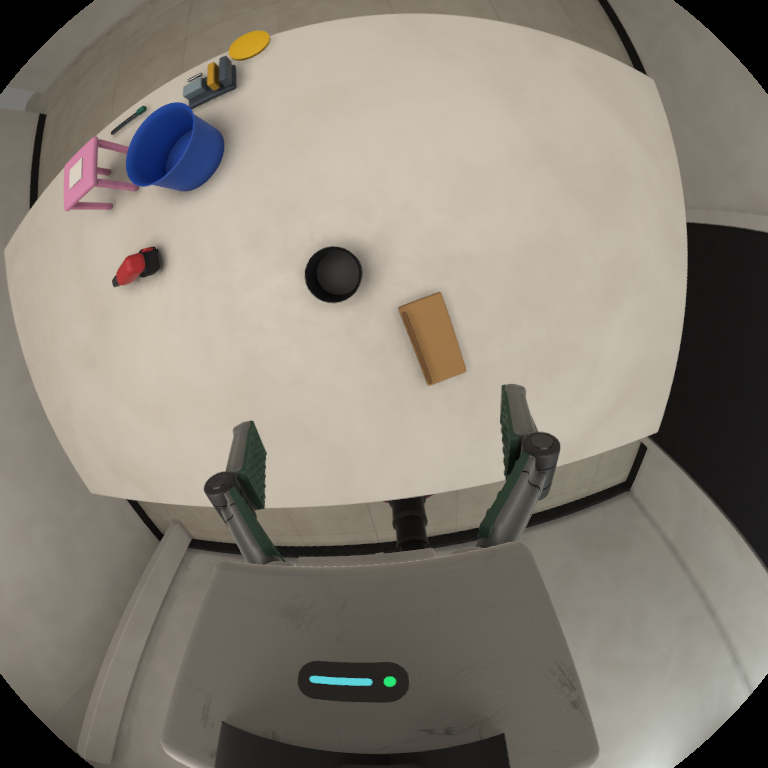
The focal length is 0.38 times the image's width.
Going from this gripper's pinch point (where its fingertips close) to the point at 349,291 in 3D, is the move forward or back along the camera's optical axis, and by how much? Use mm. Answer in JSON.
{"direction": "forward", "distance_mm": 374}

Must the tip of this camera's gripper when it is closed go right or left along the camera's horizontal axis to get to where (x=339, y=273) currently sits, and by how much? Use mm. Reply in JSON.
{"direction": "left", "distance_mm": 80}

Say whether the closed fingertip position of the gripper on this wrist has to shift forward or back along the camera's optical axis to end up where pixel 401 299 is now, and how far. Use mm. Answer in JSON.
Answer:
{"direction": "forward", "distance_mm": 387}

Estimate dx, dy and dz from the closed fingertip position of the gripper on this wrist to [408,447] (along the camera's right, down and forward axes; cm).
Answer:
(6.3, 13.2, 53.1)

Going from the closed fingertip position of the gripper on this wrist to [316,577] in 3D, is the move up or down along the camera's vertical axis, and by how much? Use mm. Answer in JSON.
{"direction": "down", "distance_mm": 20}

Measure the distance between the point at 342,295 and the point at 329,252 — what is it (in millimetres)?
85

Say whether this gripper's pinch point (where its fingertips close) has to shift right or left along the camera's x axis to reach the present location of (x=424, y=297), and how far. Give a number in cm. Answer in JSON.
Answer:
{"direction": "right", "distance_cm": 8.1}

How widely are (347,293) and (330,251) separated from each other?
8.5cm

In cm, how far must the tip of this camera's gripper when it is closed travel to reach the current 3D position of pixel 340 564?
10.0

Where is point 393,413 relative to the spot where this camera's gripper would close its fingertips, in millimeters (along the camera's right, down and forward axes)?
(25, 45, 491)

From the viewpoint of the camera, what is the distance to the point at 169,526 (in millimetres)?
1912

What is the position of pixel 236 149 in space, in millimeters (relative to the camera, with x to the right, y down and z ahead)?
(-298, -473, 395)

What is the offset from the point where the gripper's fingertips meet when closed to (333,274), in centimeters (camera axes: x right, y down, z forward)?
(-9.2, -22.8, 35.9)

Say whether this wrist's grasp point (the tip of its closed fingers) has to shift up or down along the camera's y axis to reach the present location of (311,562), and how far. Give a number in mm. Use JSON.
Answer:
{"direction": "down", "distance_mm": 22}

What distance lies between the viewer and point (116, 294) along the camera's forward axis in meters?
0.496

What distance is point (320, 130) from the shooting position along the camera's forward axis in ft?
1.294

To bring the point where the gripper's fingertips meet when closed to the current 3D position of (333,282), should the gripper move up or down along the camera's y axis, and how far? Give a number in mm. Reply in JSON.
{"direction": "up", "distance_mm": 214}

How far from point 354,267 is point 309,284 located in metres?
0.103

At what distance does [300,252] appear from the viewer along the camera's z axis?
0.499 metres

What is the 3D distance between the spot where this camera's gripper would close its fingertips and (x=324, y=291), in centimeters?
42.0
